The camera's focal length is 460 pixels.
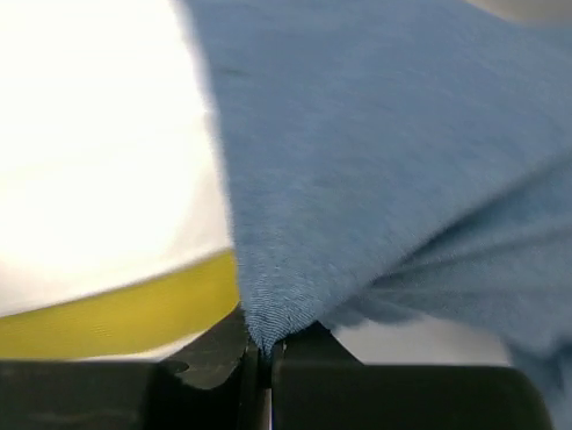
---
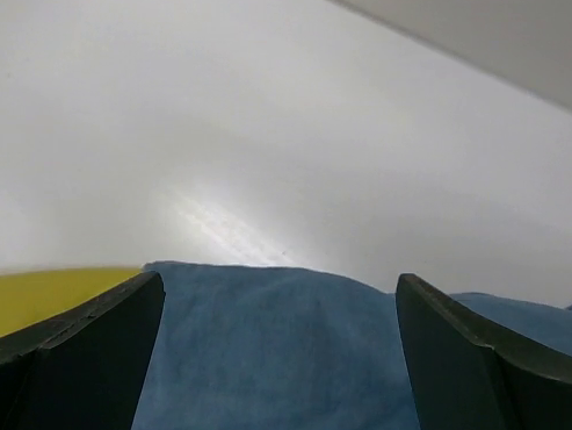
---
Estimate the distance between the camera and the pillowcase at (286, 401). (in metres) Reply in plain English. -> Roughly 0.337m.
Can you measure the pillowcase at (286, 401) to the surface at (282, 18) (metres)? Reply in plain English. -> Somewhere around 0.412m.
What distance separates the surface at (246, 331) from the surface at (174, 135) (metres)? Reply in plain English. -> Looks like 0.268m.
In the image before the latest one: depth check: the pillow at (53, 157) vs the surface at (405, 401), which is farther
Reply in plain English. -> The pillow at (53, 157), it's more distant.
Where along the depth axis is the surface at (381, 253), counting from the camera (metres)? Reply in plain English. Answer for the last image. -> The camera is 0.442m from the surface at (381, 253).
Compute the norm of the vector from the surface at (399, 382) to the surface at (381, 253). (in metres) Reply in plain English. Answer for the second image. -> Estimated: 0.144m.
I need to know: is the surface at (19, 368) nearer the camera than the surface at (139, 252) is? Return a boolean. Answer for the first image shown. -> True
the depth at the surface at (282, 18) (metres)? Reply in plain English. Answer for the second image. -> About 0.527m from the camera.
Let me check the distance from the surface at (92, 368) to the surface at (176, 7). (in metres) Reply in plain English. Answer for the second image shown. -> Looks like 0.561m.
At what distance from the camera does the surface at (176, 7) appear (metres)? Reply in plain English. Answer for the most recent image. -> 0.570m, roughly.
